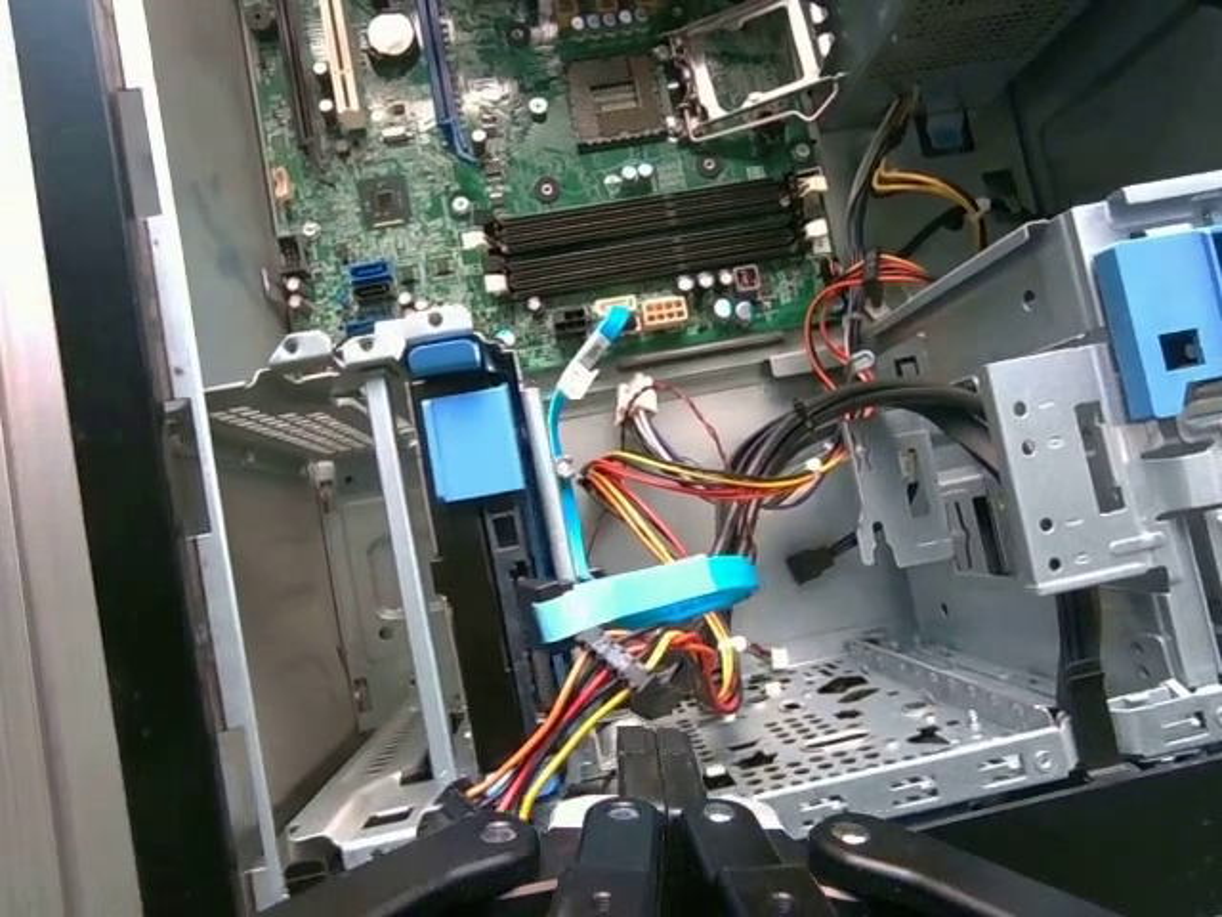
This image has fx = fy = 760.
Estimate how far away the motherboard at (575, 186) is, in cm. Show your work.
Actual span ≈ 24.0 cm
Endpoints: (270, 186), (821, 186)
Span in the image = 821 − 270 = 551 px
Distance from the camera = focal length × actual span / span in the image = 760 × 24.0 / 551 = 33.1 cm
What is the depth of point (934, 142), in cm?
35.9
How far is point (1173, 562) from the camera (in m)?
0.191
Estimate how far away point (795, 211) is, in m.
0.331
